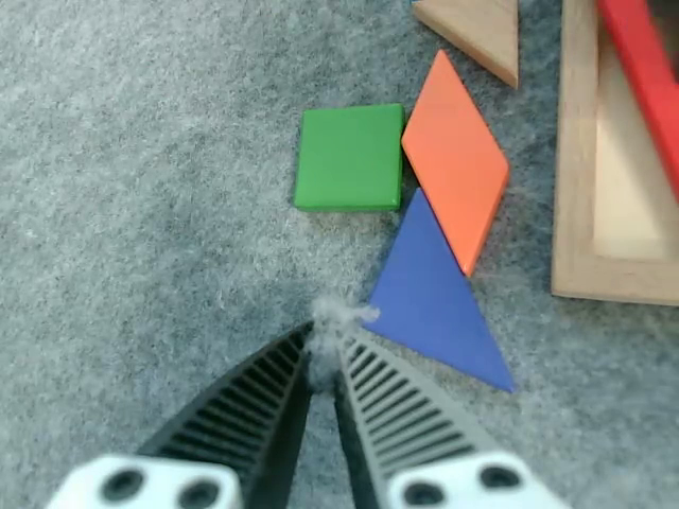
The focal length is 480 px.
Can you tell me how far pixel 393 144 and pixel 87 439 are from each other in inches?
6.21

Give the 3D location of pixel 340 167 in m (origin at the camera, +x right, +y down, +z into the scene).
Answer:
(0.001, -0.030, 0.160)

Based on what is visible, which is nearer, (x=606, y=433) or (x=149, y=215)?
(x=606, y=433)

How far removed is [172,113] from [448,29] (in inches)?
4.59

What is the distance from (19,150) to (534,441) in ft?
0.84

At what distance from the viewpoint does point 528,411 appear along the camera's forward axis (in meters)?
0.13

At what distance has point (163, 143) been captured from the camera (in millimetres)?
202

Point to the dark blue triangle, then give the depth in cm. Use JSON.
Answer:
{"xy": [430, 301], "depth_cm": 14.0}

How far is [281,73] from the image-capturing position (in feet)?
0.62

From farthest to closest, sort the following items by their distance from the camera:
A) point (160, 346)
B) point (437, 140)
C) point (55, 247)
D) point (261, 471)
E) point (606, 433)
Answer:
point (55, 247) → point (160, 346) → point (437, 140) → point (606, 433) → point (261, 471)

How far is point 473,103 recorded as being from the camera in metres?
0.15

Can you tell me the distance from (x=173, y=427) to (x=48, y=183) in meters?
0.18

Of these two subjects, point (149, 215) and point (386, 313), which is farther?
point (149, 215)

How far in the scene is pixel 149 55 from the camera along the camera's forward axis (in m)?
0.22

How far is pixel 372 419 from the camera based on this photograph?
9.2cm

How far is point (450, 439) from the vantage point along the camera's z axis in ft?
0.28

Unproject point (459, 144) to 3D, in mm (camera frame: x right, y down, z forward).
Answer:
(37, -34, 147)

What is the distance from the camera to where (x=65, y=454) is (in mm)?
186
